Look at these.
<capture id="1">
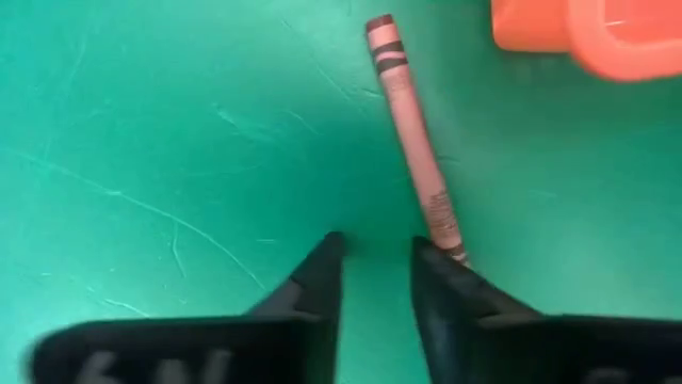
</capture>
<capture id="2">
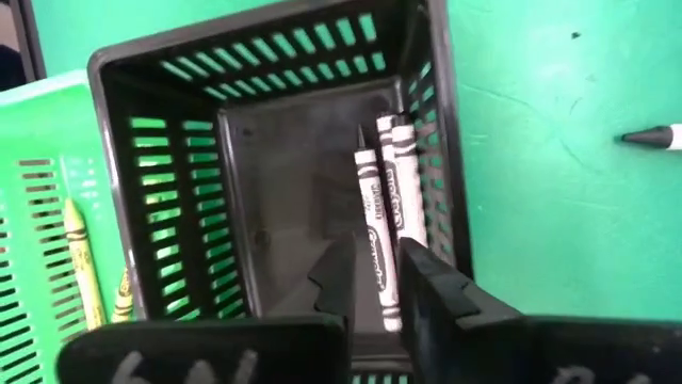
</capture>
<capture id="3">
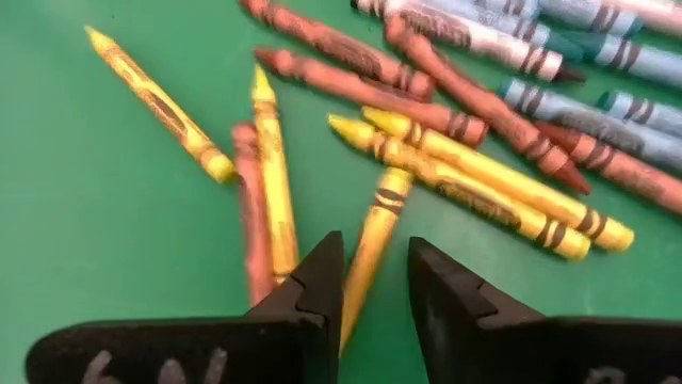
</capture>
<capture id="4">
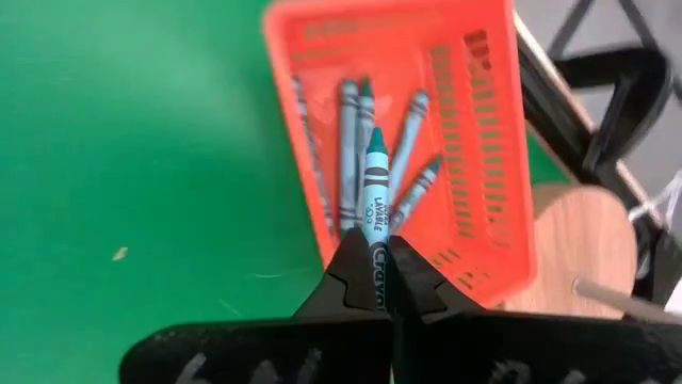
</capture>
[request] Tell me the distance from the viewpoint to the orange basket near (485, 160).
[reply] 7.4 inches
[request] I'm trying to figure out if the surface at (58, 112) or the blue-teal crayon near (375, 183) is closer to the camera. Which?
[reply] the blue-teal crayon near (375, 183)
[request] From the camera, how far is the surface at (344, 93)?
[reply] 7.0 inches
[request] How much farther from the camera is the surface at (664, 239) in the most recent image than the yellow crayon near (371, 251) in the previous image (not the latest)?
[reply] 7.9 inches
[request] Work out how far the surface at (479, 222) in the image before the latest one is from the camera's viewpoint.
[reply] 4.6 inches
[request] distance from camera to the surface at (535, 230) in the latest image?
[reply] 8.4 inches
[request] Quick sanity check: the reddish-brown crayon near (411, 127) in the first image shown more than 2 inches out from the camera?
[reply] yep
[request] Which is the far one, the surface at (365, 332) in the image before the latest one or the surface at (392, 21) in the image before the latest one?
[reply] the surface at (392, 21) in the image before the latest one
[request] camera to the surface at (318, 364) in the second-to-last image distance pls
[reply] 2.4 inches
